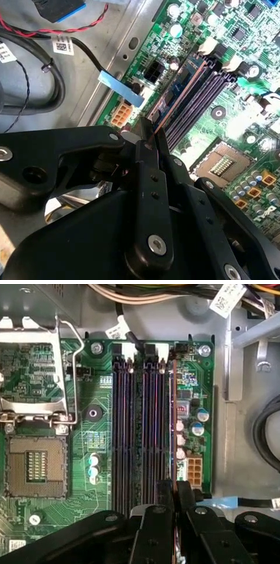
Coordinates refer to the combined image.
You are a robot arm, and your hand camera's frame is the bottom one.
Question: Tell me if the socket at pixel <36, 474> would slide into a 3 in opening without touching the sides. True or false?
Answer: true

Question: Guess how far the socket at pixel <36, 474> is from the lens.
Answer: Depth: 195 mm.

